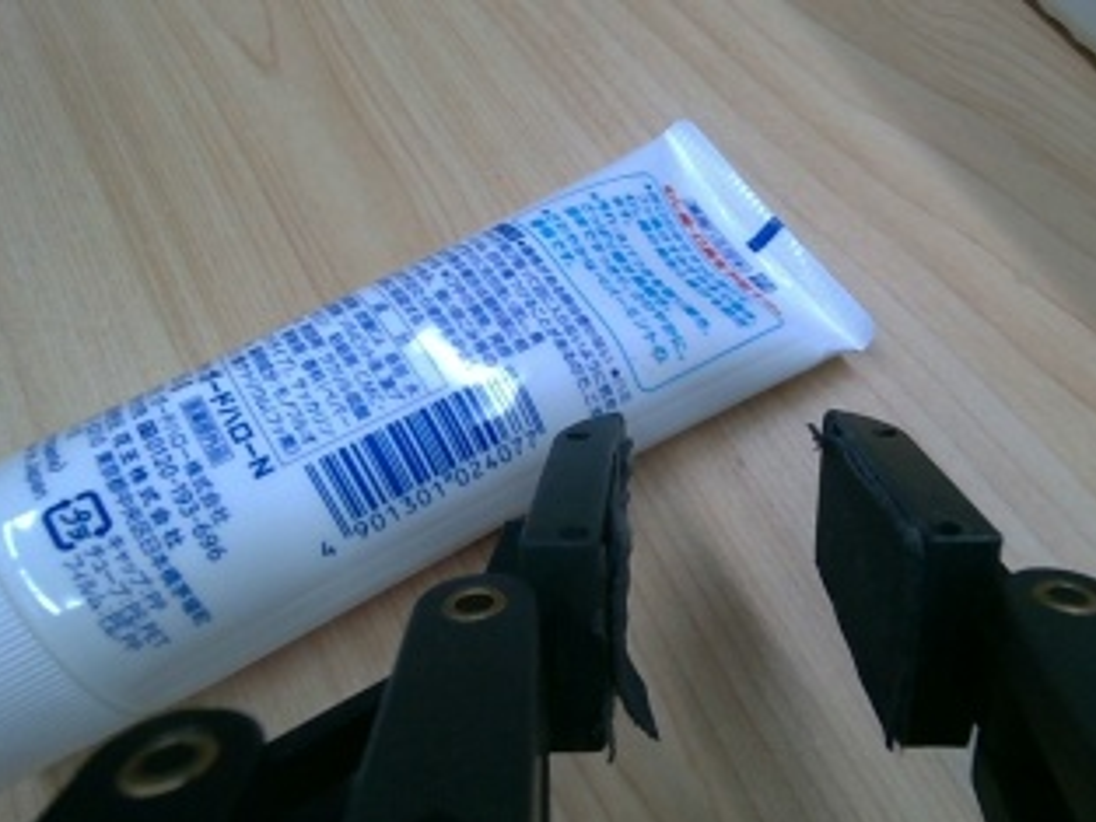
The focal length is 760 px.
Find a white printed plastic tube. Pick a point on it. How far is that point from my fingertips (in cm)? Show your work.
Where the fingertips would meet: at (720, 463), depth: about 11.2 cm
White printed plastic tube: at (180, 533), depth: about 10.6 cm
Ahead = object depth - fingertip depth = 10.6 - 11.2 = -0.6 cm
Right of the fingertips: about -7.6 cm
Down from the fingertips: about 0.9 cm
Straight-line distance = sqrt(ahead^2 + right^2 + down^2) = sqrt((-0.6)^2 + (-7.6)^2 + 0.9^2) = 7.7 cm
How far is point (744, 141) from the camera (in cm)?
17.0
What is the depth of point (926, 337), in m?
0.151
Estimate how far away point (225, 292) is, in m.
0.148
